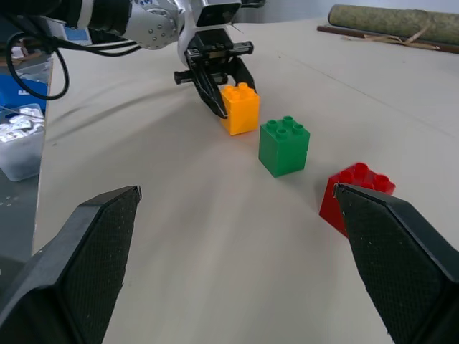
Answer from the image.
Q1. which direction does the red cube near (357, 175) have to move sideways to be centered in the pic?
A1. left

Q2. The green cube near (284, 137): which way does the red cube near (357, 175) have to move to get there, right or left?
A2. left

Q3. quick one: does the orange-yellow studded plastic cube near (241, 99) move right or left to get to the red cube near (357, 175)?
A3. right

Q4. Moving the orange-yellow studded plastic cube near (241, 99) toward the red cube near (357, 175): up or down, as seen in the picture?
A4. down

